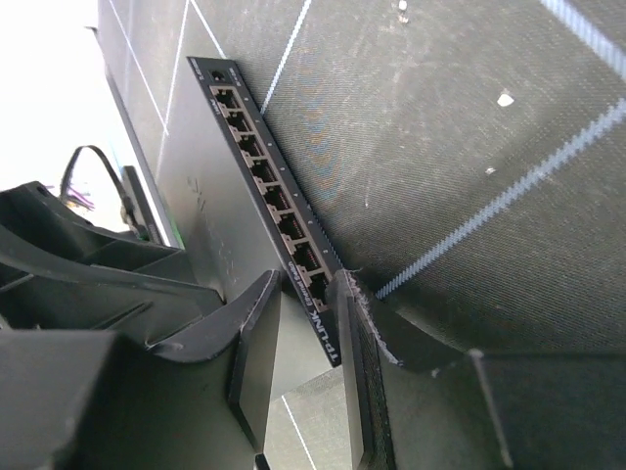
The z-distance from the camera to the point at (90, 50) is 46.4cm.
The point at (454, 222) sits 11.1cm from the camera.
The camera is separated from the point at (495, 33) by 9.2cm.
The camera sees the point at (596, 206) at a depth of 8.2cm.
In this image, the depth of the point at (4, 292) is roughly 16.1cm.
The distance from the point at (495, 33) to the point at (530, 87) is 1.6cm.
In the real scene, the point at (4, 292) and the point at (413, 263) are separated by 16.8cm, point to point.
